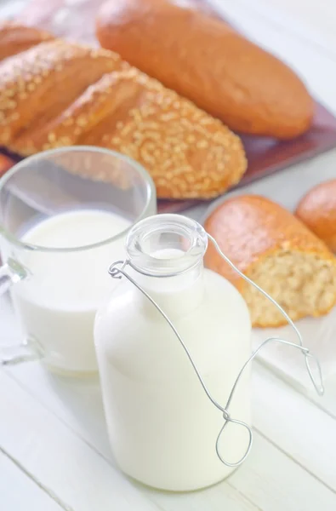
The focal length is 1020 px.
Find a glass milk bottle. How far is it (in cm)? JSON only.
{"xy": [163, 368], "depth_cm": 49.6}
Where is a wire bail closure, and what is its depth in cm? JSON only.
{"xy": [224, 410], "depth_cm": 49.2}
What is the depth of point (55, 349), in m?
0.614
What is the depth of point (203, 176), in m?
0.730
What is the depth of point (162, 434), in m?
0.530
